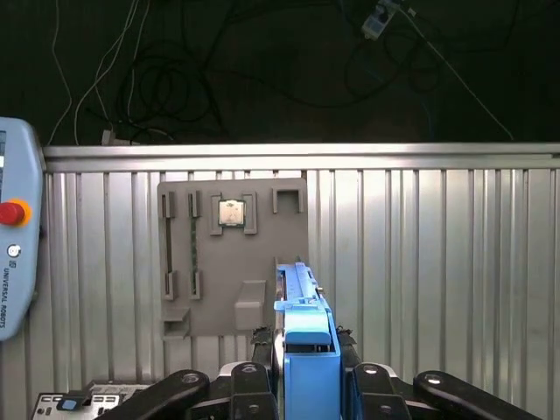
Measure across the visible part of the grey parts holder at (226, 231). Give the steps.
Real size: about 19.9 cm
Edges: (161, 260), (307, 255)
Size in the image = sqrt((307 - 161)^2 + (260 - 255)^2) = 146 px
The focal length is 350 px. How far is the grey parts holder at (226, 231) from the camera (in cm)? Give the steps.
Distance = focal length * real size / size in the image = 350 * 19.9 / 146 = 47.7 cm
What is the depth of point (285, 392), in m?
0.12
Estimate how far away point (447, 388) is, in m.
0.10
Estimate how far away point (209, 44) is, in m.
1.28
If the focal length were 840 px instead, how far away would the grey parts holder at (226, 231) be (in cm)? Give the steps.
Distance = focal length * real size / size in the image = 840 * 19.9 / 146 = 114.5 cm
